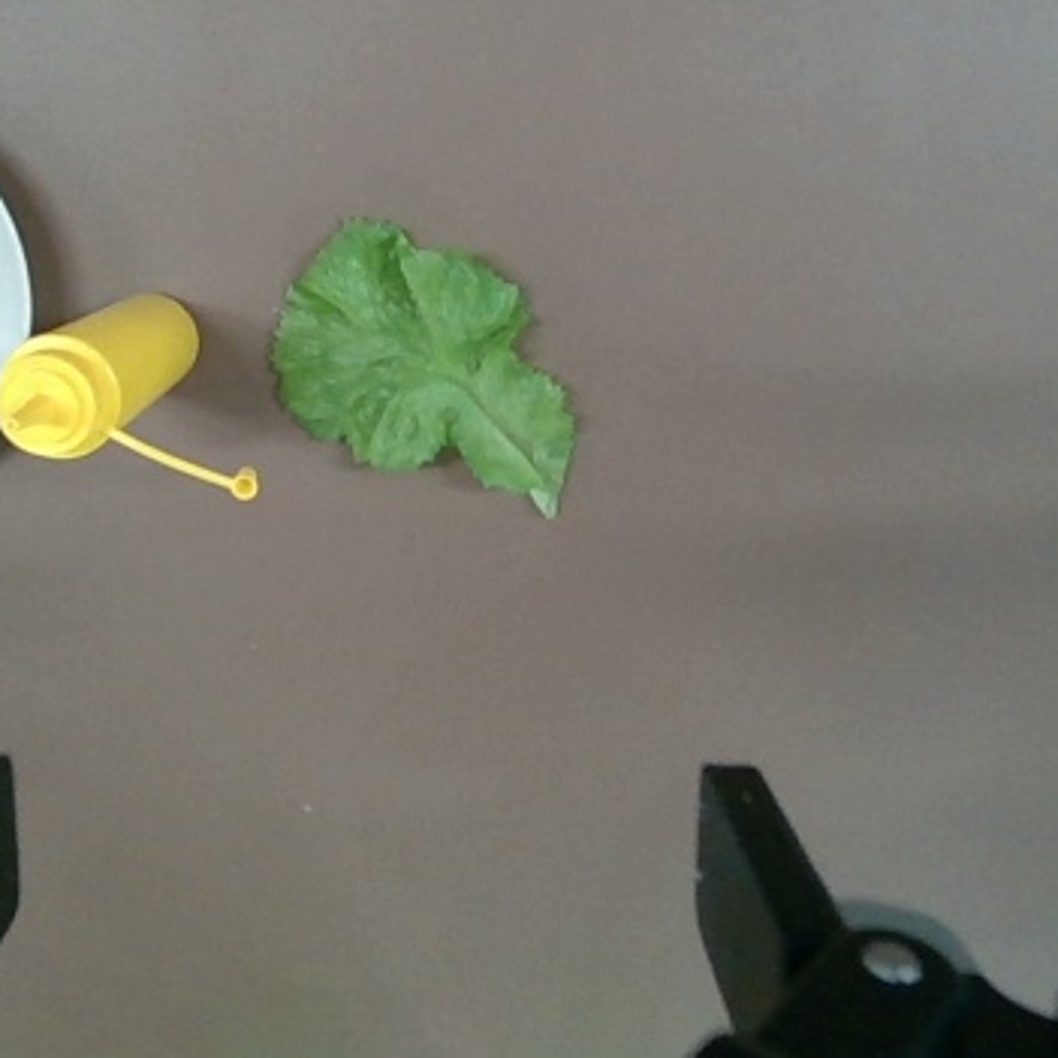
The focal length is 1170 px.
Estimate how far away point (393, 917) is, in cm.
63.3
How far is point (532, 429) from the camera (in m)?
0.565
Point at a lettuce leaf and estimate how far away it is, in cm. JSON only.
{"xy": [399, 369], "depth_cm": 56.0}
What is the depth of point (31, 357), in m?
0.423
